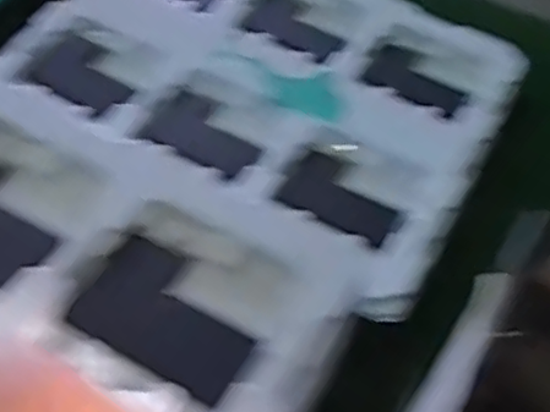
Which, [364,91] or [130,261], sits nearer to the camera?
[130,261]

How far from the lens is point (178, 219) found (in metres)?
0.338

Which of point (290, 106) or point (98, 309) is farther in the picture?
point (290, 106)

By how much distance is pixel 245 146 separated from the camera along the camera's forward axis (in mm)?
495

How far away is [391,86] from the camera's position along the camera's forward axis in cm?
56.0

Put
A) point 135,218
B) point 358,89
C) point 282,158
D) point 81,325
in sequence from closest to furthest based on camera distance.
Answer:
point 81,325 < point 135,218 < point 282,158 < point 358,89

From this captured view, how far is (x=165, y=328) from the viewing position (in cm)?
30.9

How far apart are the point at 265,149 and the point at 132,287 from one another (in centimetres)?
20.0

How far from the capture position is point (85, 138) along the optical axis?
1.172 feet

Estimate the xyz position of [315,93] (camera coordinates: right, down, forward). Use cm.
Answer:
(2.8, -8.0, 53.7)

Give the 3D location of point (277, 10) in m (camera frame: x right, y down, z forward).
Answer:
(0.002, -0.153, 0.589)

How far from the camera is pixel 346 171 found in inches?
19.56

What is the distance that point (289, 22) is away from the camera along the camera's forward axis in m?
0.583

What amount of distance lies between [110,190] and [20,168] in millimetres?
48

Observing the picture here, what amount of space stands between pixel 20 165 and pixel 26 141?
0.014 metres

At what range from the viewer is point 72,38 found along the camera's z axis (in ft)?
1.776

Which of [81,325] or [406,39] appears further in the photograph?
[406,39]

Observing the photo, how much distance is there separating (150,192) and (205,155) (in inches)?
5.16

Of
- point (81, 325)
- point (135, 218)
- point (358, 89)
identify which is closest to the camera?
point (81, 325)

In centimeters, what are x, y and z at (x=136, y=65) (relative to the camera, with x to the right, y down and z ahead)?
(-10.0, -10.2, 53.9)

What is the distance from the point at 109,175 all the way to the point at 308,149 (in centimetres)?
18.2

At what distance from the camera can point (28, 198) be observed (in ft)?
1.100

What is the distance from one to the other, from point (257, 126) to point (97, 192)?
191 mm
